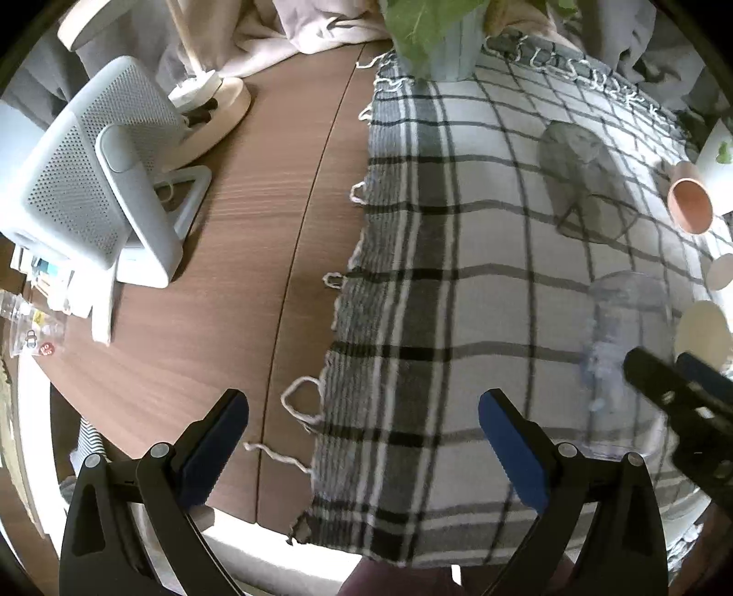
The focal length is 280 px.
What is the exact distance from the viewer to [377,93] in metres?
0.243

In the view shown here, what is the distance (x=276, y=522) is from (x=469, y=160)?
0.326 m

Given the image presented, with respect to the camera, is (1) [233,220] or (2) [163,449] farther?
(1) [233,220]

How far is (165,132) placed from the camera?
0.153 meters

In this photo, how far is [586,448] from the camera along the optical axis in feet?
0.445

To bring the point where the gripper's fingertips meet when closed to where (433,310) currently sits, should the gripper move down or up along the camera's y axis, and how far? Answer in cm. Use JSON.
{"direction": "up", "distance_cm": 3.5}

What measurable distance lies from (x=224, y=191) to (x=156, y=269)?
4.09 inches

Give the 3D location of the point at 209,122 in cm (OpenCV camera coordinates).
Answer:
(-17.7, -21.7, 23.5)

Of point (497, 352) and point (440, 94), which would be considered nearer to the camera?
point (497, 352)

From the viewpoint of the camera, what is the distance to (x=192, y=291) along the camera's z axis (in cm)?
21.3

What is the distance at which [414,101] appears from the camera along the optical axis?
0.761 feet

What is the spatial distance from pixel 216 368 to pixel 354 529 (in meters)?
0.154

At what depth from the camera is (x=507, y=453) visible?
0.257 feet

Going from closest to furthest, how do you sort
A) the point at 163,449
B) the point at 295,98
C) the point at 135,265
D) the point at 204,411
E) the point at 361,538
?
the point at 163,449 → the point at 361,538 → the point at 204,411 → the point at 135,265 → the point at 295,98

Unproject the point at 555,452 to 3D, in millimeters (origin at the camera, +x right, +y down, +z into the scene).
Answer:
(58, 42, 62)

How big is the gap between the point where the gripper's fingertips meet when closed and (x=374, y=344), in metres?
0.048

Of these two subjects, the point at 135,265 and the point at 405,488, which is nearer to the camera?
the point at 405,488

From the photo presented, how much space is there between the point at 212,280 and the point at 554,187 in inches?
12.05

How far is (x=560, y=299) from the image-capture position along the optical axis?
16.6 cm

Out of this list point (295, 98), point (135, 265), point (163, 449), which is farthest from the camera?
point (295, 98)

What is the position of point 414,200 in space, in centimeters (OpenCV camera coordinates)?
(3.8, -8.3, 19.6)

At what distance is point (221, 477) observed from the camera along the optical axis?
170mm

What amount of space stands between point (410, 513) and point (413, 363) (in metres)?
0.100

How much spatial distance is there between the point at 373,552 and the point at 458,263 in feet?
0.681

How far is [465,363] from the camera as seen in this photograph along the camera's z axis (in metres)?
0.166

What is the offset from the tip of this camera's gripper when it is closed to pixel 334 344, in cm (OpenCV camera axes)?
(-1.9, -1.3, 5.0)

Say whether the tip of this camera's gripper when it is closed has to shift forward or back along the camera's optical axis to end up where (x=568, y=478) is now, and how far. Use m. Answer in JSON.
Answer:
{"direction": "back", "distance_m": 0.080}
